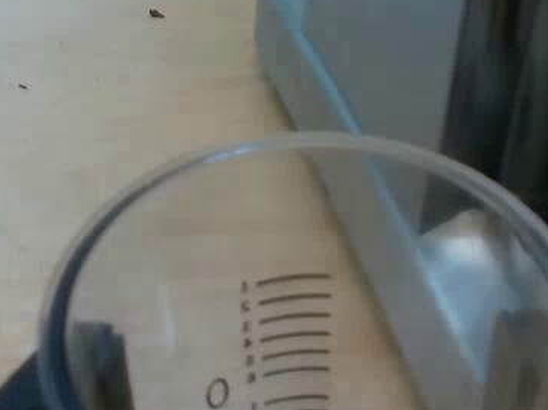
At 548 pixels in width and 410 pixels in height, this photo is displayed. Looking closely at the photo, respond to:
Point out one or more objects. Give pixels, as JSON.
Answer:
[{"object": "clear measuring glass", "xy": [310, 331]}]

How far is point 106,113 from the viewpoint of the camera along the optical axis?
368 mm

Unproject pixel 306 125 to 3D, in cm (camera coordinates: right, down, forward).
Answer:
(1.1, -2.8, 32.6)

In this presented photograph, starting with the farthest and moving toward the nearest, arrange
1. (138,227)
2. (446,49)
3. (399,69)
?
(399,69) → (446,49) → (138,227)

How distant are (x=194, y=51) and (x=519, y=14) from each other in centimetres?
22.0

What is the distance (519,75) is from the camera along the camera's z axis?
21.9 centimetres

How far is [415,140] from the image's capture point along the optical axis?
24.2cm

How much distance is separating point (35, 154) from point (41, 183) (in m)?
0.018

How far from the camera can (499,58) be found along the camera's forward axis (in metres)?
0.216

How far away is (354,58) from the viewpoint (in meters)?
0.279

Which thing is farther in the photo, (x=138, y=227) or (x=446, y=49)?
(x=446, y=49)

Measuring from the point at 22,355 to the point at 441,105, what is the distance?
140 millimetres

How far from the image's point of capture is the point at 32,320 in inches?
11.10

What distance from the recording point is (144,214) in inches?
3.32

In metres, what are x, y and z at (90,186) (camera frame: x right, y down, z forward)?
(-0.066, -0.007, 0.332)

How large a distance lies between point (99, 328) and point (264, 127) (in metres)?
0.287

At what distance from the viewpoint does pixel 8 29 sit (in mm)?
414

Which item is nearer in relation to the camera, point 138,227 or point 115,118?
point 138,227
